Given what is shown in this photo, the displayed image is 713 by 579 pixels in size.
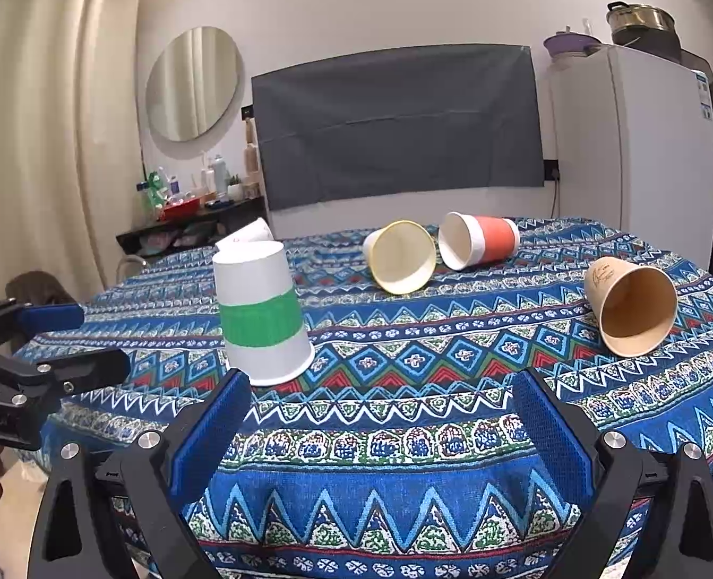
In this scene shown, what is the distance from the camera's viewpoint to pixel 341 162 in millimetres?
1223

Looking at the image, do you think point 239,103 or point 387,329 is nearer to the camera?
point 387,329

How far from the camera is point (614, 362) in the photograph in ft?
0.583

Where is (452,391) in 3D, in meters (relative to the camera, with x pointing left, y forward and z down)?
(-0.059, 0.193, 0.065)

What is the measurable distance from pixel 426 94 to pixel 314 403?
1.230m

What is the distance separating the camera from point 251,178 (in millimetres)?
1298

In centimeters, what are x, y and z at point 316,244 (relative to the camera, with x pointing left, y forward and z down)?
(7.7, 61.4, -8.5)

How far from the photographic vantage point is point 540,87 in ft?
3.190

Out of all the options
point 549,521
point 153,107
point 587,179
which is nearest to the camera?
point 549,521

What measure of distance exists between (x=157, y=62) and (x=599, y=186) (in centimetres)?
199.8

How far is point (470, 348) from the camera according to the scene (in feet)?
0.772

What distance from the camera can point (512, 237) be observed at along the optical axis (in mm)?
381

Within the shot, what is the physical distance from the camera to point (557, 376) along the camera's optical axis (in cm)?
18.3

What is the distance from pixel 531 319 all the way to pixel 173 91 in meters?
1.697

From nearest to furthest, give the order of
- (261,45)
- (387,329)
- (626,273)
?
(626,273) < (387,329) < (261,45)

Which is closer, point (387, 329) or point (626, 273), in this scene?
point (626, 273)

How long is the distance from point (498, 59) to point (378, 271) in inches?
47.47

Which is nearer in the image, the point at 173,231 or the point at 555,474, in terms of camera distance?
the point at 555,474

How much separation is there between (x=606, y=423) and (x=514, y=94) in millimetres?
1307

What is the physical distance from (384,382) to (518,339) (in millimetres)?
112

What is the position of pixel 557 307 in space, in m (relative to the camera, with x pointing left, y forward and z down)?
(-0.189, 0.266, 0.018)

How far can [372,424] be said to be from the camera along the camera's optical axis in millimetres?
178

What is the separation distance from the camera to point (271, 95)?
116.0 cm
